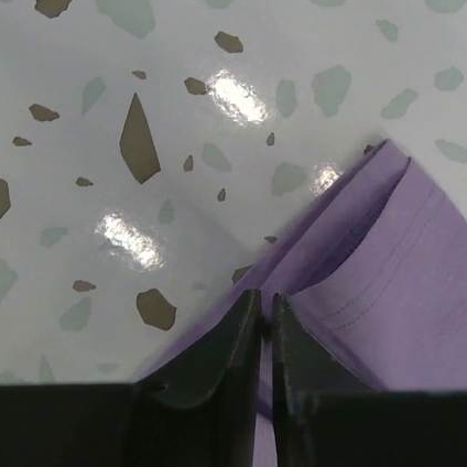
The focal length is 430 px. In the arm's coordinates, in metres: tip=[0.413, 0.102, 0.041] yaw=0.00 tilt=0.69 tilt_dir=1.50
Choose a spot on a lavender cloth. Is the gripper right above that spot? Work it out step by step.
Lavender cloth: at (448, 271)
Going straight down, the gripper lands at: (265, 279)
Gap right in the image ~ 0.076 m
Gap up in the image ~ 0.003 m
Image right, in the arm's axes = (cos(yaw), sin(yaw)) = (cos(0.00), sin(0.00)) = (1.000, 0.000)
Image up, in the arm's axes = (-sin(yaw), cos(yaw)) = (0.000, 1.000)
Move = gap right * image right + gap up * image up = 0.076 * (1.000, 0.000) + 0.003 * (0.000, 1.000) = (0.076, 0.003) m
Goal = tip + move = (0.413, 0.102) + (0.076, 0.003) = (0.489, 0.105) m
Length of the move = sqrt(0.076**2 + 0.003**2) = 0.076 m
Lined up (within 0.02 m)? 0.076 >= 0.02, so no
